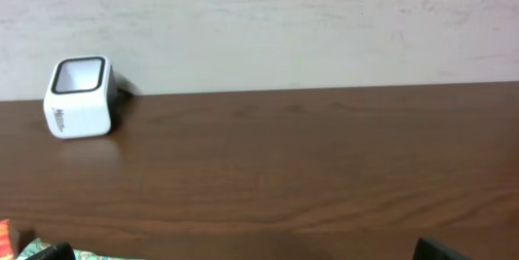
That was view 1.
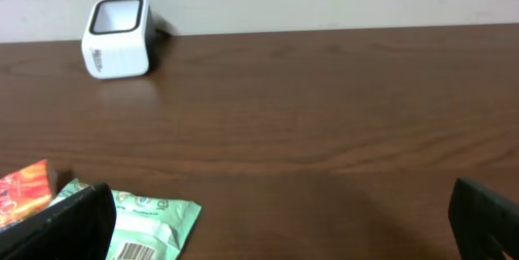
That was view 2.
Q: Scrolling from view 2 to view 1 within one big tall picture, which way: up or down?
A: Up.
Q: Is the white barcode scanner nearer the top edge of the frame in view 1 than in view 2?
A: No.
